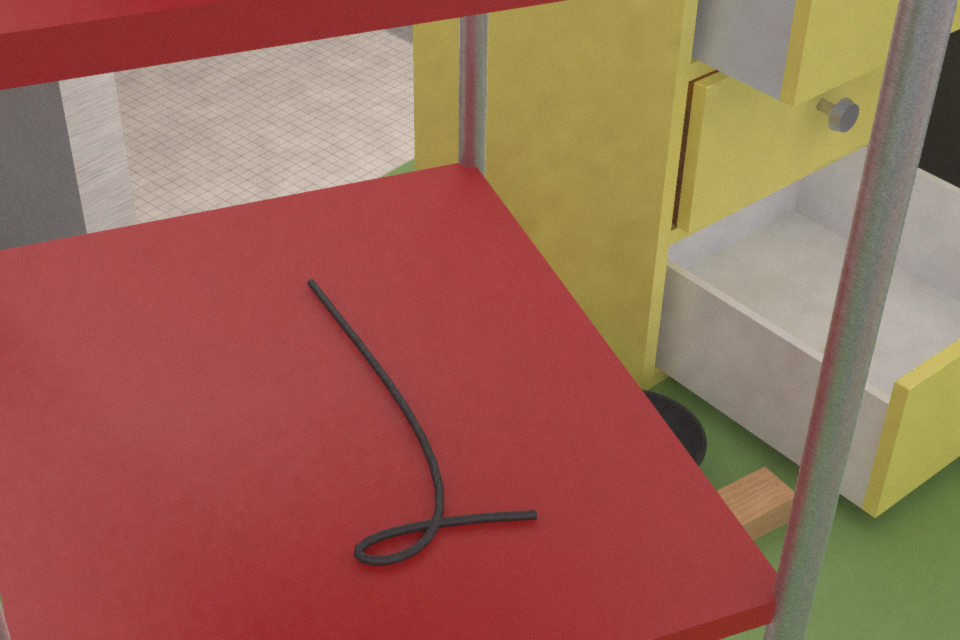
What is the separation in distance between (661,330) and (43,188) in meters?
1.41

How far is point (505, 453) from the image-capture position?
649 millimetres

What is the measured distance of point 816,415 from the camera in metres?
0.52

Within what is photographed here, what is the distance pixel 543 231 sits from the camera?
3.872 ft

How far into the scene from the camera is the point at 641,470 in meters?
0.64

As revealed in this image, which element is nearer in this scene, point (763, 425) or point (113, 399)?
point (113, 399)

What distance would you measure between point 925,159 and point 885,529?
2.046ft

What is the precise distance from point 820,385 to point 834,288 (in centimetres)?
77.0

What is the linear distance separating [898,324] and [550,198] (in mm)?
326

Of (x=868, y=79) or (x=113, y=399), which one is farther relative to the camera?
(x=868, y=79)

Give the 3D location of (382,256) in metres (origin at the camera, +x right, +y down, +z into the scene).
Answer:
(-0.053, -0.035, 0.772)

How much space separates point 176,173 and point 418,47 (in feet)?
5.48

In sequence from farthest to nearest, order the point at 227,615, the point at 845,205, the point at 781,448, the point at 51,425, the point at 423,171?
the point at 845,205, the point at 781,448, the point at 423,171, the point at 51,425, the point at 227,615

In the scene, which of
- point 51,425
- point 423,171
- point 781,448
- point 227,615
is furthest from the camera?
point 781,448

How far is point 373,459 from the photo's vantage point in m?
0.65

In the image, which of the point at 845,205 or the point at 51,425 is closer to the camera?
the point at 51,425

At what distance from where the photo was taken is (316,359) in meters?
0.70

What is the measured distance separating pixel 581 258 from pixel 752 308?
0.583 feet

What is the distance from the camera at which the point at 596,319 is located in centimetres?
117.0

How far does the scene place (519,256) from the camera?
774mm

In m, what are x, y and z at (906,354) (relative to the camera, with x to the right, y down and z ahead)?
(0.358, 0.029, 1.183)

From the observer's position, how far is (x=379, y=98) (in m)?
3.05

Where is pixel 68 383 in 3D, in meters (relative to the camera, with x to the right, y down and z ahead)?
(-0.200, 0.031, 0.683)
